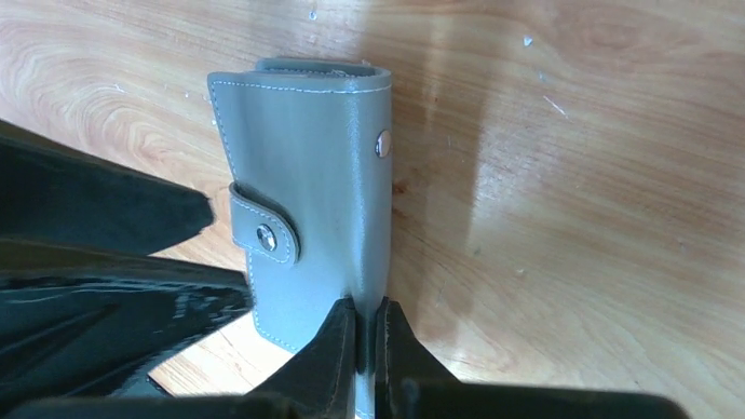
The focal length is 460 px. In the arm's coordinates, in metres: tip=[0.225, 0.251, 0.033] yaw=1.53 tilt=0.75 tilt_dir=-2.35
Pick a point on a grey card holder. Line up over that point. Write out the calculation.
Grey card holder: pixel (303, 108)
Spot straight below the gripper: (386, 285)
Gap right in the picture ≈ -0.005 m
Gap up in the picture ≈ 0.064 m
Picture right, in the arm's axes = (cos(yaw), sin(yaw)) = (cos(1.53), sin(1.53)) = (0.041, 0.999)
Picture up, in the arm's axes = (-sin(yaw), cos(yaw)) = (-0.999, 0.041)
Move = gap right · picture right + gap up · picture up = -0.005 · (0.041, 0.999) + 0.064 · (-0.999, 0.041) = (-0.064, -0.002) m
New position = tip + move = (0.225, 0.251) + (-0.064, -0.002) = (0.161, 0.249) m
Distance to move = √((-0.064)² + (-0.002)²) = 0.064 m
Lined up before moving (within 0.02 m)? 0.064 ≥ 0.02, so no
